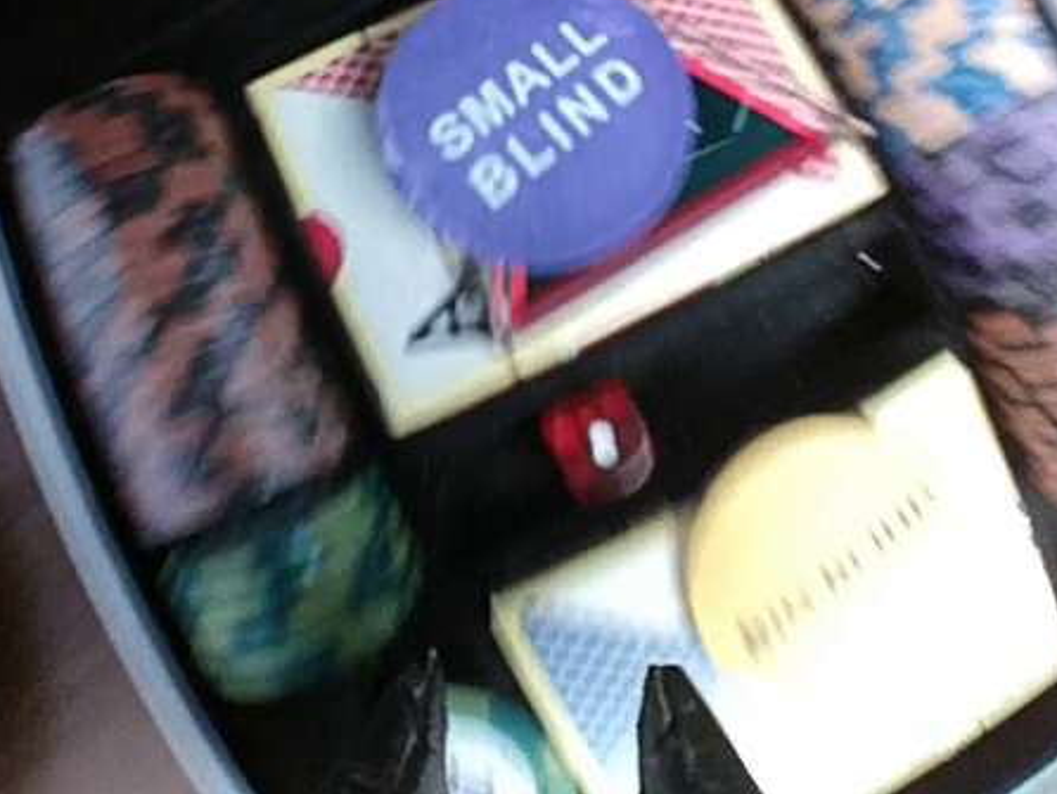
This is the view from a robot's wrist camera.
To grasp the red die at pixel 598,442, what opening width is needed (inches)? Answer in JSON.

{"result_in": 0.6}

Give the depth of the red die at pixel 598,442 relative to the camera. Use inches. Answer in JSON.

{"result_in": 5.0}

